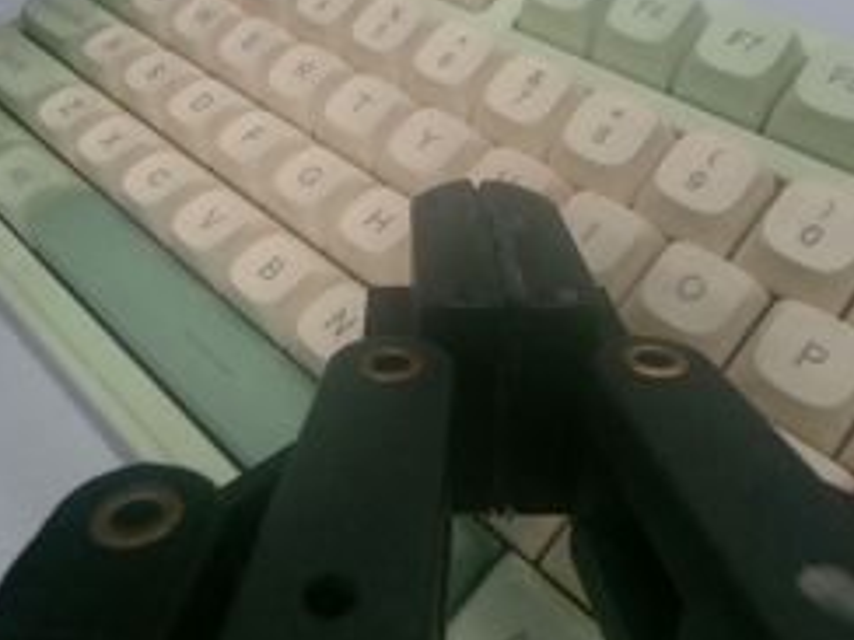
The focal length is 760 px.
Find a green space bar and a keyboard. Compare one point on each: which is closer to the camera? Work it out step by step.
Green space bar: at (236, 382), depth ≈ 12.7 cm
Keyboard: at (323, 47), depth ≈ 17.3 cm
Depths: 12.7 < 17.3
Answer: green space bar
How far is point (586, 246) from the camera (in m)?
0.13
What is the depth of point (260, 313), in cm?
13.4
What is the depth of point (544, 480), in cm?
7.4
